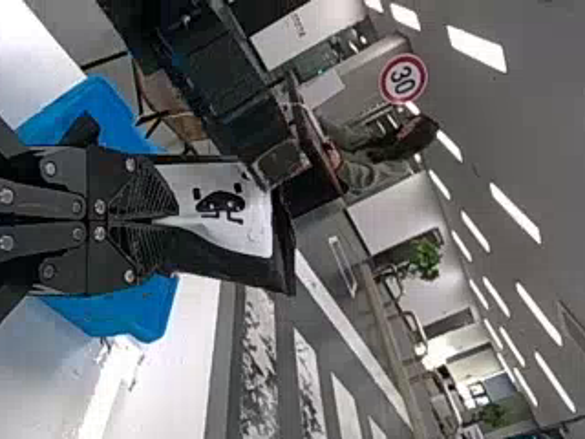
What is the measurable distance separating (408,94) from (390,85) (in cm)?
18.6

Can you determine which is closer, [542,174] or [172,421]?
[172,421]

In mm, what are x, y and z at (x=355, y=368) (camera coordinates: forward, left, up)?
(4442, -711, -1675)

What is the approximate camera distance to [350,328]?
4.950m

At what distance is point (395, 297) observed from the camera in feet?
24.555

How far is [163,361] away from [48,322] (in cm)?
17.4

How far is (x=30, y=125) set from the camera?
0.412 m

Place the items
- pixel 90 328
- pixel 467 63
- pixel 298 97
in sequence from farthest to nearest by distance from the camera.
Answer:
1. pixel 467 63
2. pixel 298 97
3. pixel 90 328

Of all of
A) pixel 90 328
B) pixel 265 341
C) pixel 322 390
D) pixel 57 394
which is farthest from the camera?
pixel 322 390

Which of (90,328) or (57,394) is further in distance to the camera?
(90,328)

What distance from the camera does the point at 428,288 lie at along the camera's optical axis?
741.9 centimetres

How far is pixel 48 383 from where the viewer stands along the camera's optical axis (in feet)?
1.224

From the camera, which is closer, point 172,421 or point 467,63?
point 172,421

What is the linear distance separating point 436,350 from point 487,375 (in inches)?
34.71

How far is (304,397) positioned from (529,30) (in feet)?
10.691

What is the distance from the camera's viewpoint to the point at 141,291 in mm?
493

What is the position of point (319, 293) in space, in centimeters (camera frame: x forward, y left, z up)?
(445.4, -30.0, -82.9)

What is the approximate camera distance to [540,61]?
3.066m

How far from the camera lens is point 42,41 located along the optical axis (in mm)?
602

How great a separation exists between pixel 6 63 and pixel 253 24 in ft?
23.118

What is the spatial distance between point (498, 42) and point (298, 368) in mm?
3342

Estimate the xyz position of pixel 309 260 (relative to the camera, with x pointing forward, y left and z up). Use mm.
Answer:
(4693, -208, -484)

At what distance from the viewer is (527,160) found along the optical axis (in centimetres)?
391.8
